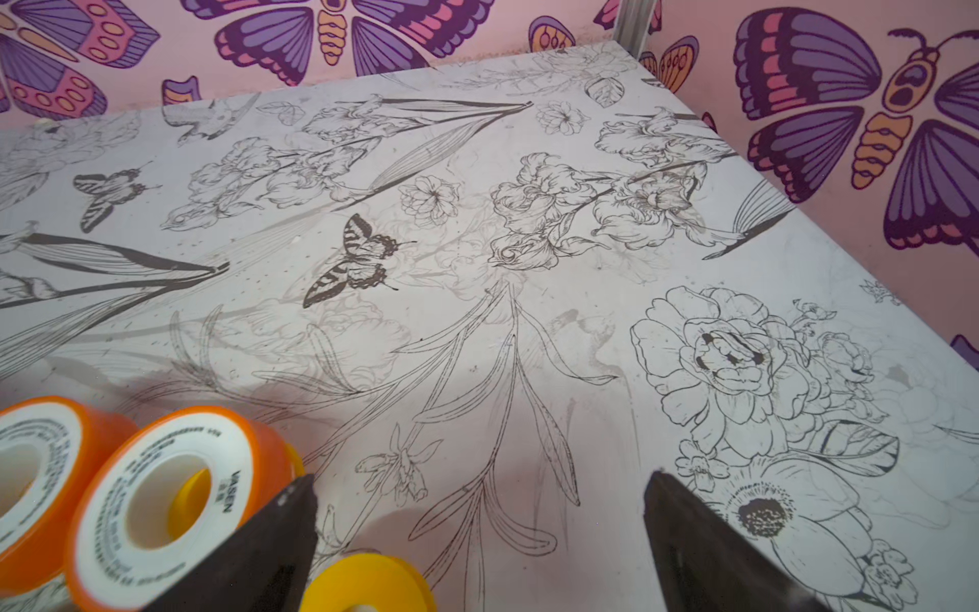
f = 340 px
If the robot picked up the printed spool at (127, 559), would it need to carry it left or right to reach the yellow spool at (379, 581)?

Right

To steer the gripper away from the printed spool at (127, 559), which vertical direction in the image is correct?

Up

